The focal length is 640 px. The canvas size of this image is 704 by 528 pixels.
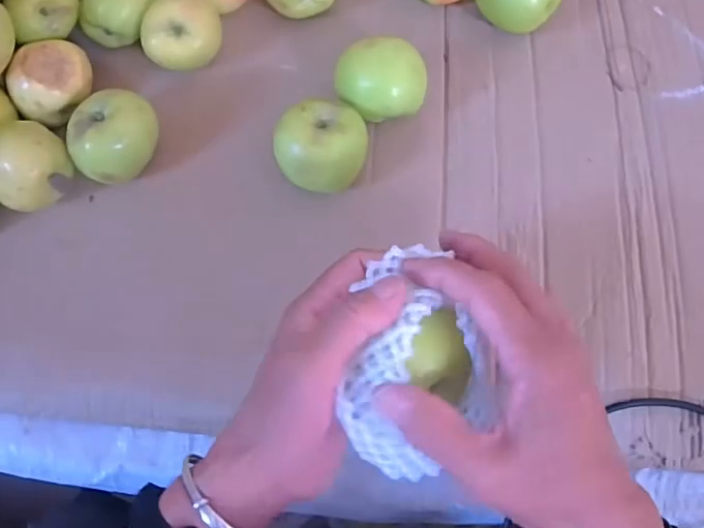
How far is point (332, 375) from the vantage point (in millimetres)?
248

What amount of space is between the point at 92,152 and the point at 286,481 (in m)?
0.24

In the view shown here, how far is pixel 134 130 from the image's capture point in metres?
0.38

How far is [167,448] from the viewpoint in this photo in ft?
1.19

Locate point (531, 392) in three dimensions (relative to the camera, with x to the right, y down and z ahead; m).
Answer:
(0.070, 0.049, 0.235)

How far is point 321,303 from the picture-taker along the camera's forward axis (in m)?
0.28

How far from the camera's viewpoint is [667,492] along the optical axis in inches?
13.62

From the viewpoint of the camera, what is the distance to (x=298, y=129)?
373 mm

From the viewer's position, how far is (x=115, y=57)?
446 millimetres

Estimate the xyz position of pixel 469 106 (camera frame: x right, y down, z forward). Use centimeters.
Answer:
(8.1, -11.1, 43.1)

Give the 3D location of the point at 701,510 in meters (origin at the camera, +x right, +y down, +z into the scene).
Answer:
(0.224, 0.152, 0.337)

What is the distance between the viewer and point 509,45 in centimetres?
45.0

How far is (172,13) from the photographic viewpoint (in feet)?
1.30
